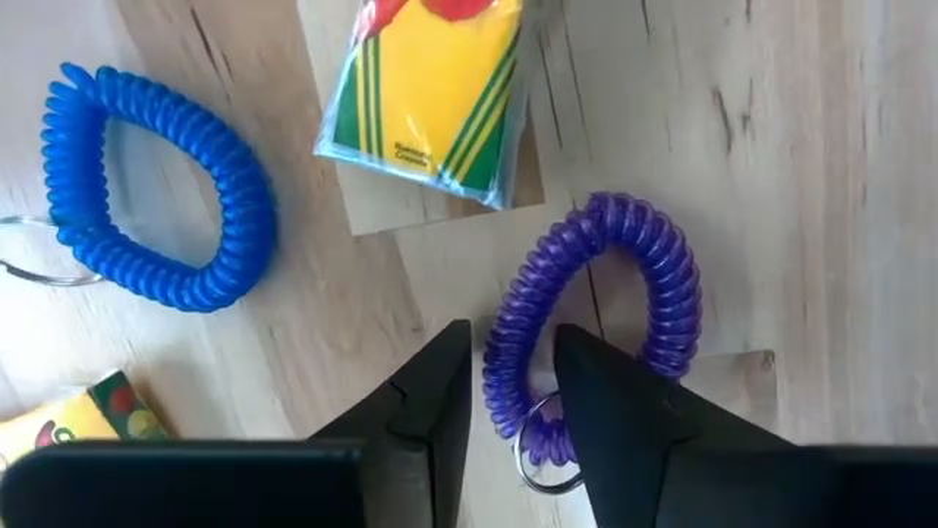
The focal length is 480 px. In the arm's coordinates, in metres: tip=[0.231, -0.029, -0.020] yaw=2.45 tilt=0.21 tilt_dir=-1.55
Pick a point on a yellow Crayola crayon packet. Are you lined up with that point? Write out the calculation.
Yellow Crayola crayon packet: pixel (106, 412)
Going straight down, the gripper lands at: (515, 351)
Gap right in the picture ~ -0.089 m
Gap up in the picture ~ -0.011 m
Picture right, in the arm's axes = (cos(yaw), sin(yaw)) = (cos(2.45), sin(2.45)) = (-0.770, 0.638)
Picture up, in the arm's axes = (-sin(yaw), cos(yaw)) = (-0.638, -0.770)
Move = gap right * picture right + gap up * picture up = -0.089 * (-0.770, 0.638) + (-0.011) * (-0.638, -0.770) = (0.076, -0.048) m
New position = tip + move = (0.231, -0.029) + (0.076, -0.048) = (0.307, -0.077) m
Distance to move = sqrt(0.076**2 + (-0.048)**2) = 0.090 m
Lined up (within 0.02 m)? 0.090 >= 0.02, so no
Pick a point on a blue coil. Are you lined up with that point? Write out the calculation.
Blue coil: pixel (125, 96)
Going straight down, the gripper lands at: (515, 351)
Gap right in the picture ~ -0.069 m
Gap up in the picture ~ 0.053 m
Picture right, in the arm's axes = (cos(yaw), sin(yaw)) = (cos(2.45), sin(2.45)) = (-0.770, 0.638)
Picture up, in the arm's axes = (-sin(yaw), cos(yaw)) = (-0.638, -0.770)
Move = gap right * picture right + gap up * picture up = -0.069 * (-0.770, 0.638) + 0.053 * (-0.638, -0.770) = (0.019, -0.085) m
New position = tip + move = (0.231, -0.029) + (0.019, -0.085) = (0.250, -0.114) m
Distance to move = sqrt(0.019**2 + (-0.085)**2) = 0.087 m
Lined up (within 0.02 m)? 0.087 >= 0.02, so no
